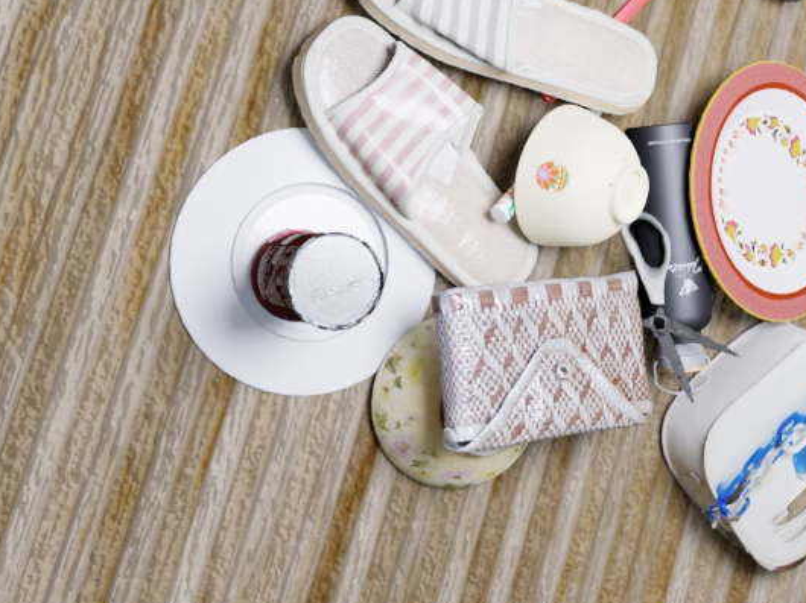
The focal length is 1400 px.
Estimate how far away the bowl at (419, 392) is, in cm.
110.9
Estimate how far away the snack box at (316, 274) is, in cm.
101.3
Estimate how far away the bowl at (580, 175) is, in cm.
112.5
